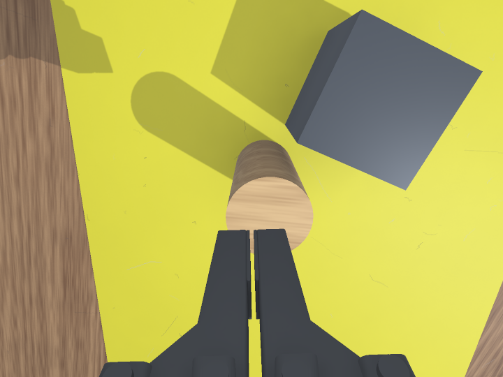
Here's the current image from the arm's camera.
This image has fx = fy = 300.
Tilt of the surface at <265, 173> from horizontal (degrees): 90
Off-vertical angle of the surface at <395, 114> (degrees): 90
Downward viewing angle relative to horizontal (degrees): 70
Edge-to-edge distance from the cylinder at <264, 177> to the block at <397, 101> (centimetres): 1.1
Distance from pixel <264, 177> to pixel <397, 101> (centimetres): 6.1
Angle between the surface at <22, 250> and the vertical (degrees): 90
